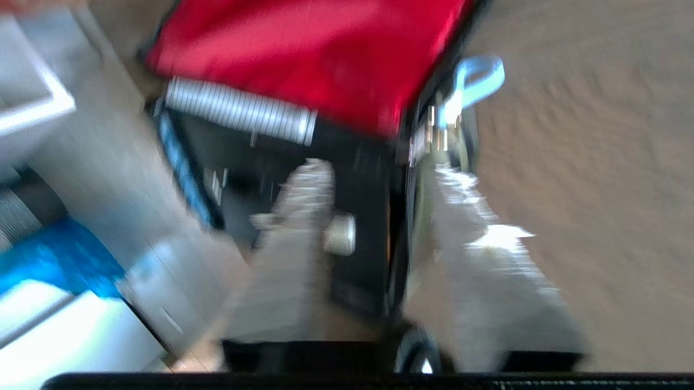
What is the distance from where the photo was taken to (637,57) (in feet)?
0.81

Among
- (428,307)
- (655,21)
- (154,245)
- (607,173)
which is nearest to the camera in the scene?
(655,21)

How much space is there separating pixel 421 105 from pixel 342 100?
0.182ft

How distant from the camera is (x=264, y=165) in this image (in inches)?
12.45

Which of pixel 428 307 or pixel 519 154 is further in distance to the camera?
pixel 428 307

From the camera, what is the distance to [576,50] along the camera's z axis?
0.866 feet

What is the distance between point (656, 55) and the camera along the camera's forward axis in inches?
9.46

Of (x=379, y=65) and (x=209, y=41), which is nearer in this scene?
(x=379, y=65)

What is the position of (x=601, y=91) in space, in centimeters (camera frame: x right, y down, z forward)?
(19.5, -8.2, 26.8)

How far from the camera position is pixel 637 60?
24.7 centimetres

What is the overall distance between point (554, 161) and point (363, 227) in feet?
0.61

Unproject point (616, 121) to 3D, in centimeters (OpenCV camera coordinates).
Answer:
(21.1, -6.0, 27.3)

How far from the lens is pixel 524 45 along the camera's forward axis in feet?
0.93

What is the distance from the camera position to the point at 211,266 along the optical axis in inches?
37.19

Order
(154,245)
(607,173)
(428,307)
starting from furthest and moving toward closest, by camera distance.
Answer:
(154,245)
(428,307)
(607,173)

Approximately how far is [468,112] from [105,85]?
2.560ft

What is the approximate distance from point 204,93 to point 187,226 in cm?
66.4

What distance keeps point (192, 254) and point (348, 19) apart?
88.5 cm

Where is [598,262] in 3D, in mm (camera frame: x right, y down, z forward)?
(245, 64, 339)

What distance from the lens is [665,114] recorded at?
25.4cm

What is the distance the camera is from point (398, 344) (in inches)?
20.73

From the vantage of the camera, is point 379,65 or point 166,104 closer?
point 379,65

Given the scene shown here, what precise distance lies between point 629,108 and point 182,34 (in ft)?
1.28
